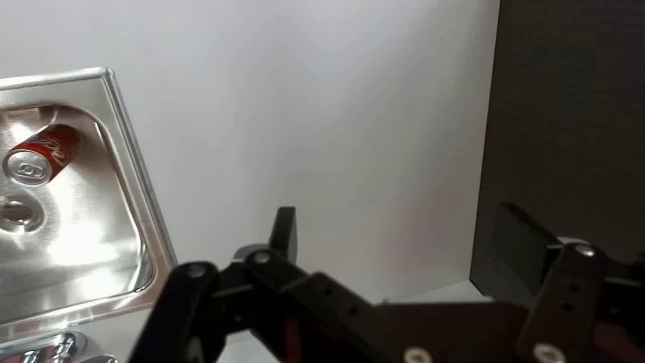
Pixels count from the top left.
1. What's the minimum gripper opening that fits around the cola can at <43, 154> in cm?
6.0
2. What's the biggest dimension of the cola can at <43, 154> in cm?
11.2
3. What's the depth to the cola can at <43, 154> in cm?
46.5
